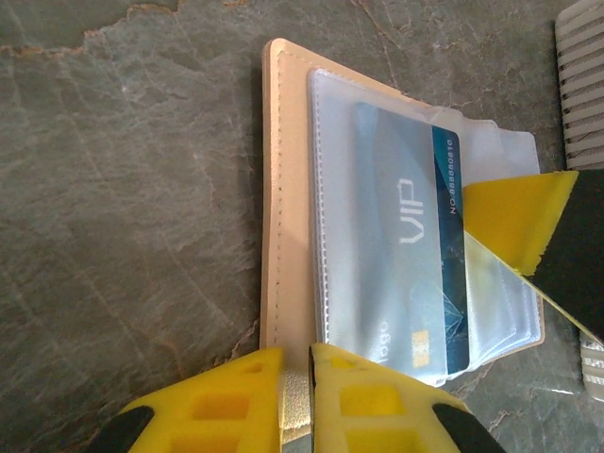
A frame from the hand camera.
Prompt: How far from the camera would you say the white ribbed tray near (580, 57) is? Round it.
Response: approx. 23 centimeters

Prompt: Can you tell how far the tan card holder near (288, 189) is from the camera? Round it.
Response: approx. 10 centimeters

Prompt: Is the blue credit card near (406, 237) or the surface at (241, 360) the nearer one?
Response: the surface at (241, 360)

